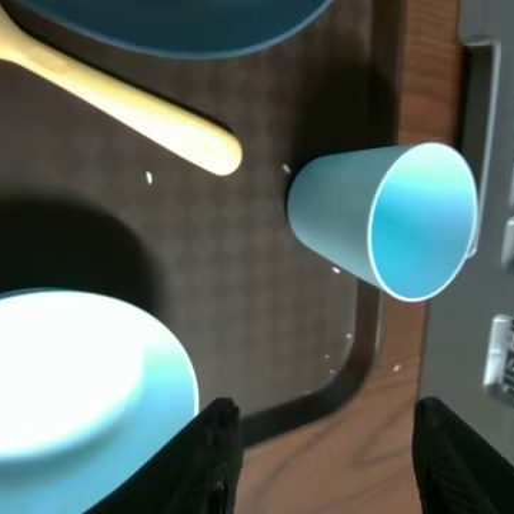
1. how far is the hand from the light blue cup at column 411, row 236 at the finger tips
182 mm.
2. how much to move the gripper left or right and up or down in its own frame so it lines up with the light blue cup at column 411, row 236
Right: 52 mm and down: 33 mm.
